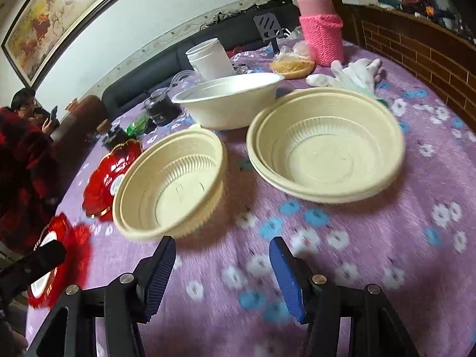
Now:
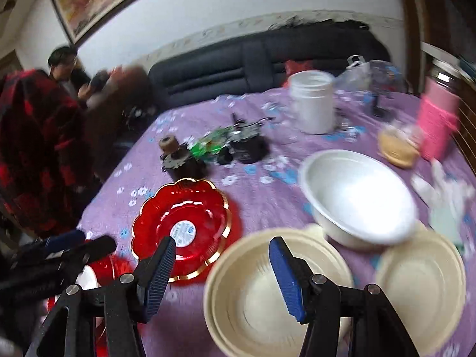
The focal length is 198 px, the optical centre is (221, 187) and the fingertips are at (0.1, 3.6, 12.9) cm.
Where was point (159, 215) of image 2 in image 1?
[102, 180]
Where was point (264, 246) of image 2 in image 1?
[160, 155]
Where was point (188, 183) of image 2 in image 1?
[120, 149]
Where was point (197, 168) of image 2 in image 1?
[128, 139]
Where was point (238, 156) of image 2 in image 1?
[157, 121]
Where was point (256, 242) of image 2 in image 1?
[151, 152]
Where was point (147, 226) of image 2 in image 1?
[93, 191]
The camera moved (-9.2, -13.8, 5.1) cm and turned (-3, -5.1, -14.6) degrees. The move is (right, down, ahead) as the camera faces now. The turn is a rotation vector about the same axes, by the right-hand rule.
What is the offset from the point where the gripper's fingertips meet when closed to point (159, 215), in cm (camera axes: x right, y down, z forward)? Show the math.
Match in image 1: (102, 180)
Lens distortion: too large to triangulate
Depth by eye ≈ 31.8 cm
Right of the camera ≈ -10.4 cm
Down from the camera ≈ 4.6 cm
Offset = (right, down, depth) − fingertips = (-10.4, 4.6, 31.8) − (0.1, 3.6, 12.9) = (-10.5, 1.0, 18.9) cm
Would closing now pinch that exact spot? no
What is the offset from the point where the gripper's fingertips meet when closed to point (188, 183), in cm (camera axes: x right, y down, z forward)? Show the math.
Match in image 1: (120, 149)
Lens distortion: too large to triangulate
Depth by eye ≈ 31.7 cm
Right of the camera = (x − centre x) × depth / focal length = (188 − 221) × 31.7 / 198 = -5.3 cm
Down from the camera = (y − centre y) × depth / focal length = (183 − 187) × 31.7 / 198 = -0.6 cm
Offset = (right, down, depth) − fingertips = (-5.3, -0.6, 31.7) − (0.1, 3.6, 12.9) = (-5.4, -4.2, 18.8) cm
Would closing now pinch that exact spot? no
